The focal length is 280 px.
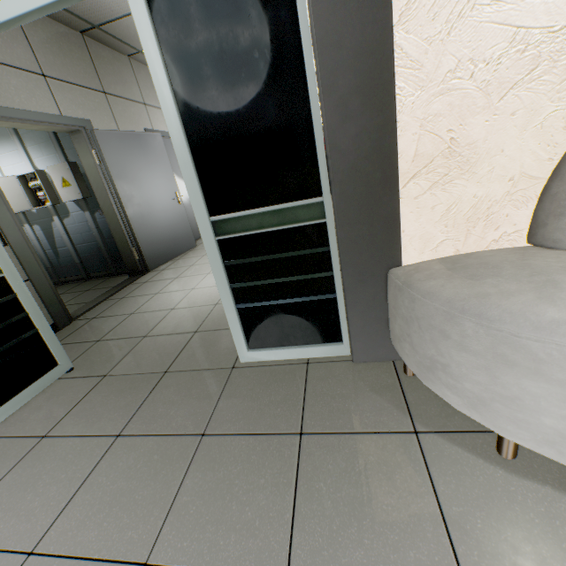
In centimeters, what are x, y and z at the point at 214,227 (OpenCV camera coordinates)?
(-38, -31, 157)

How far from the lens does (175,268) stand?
14.7 feet

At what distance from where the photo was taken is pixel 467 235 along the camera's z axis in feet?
4.38

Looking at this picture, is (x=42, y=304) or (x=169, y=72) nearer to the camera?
(x=169, y=72)

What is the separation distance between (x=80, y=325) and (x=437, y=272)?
11.3 ft

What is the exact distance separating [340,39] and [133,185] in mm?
4048

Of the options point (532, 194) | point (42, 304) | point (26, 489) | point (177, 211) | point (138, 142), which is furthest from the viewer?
point (177, 211)

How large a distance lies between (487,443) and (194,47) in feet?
6.76

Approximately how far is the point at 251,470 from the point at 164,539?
370mm

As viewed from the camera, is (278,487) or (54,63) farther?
(54,63)

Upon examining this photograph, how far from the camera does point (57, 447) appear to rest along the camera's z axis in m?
1.53

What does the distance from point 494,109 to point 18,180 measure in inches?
226

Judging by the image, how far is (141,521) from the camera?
3.61 ft

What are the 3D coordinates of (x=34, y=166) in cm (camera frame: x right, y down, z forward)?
(-371, -173, 422)

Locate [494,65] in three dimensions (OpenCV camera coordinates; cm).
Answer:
(80, -83, 108)

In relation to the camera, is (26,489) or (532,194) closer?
(532,194)

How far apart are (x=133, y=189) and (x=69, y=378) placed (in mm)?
3068

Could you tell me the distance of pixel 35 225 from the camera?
4660mm

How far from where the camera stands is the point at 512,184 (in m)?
1.22

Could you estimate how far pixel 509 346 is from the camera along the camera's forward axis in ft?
2.73

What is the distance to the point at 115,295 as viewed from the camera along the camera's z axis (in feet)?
12.4

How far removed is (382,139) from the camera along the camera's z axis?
3.94 feet

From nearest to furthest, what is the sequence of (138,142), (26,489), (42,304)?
1. (26,489)
2. (42,304)
3. (138,142)
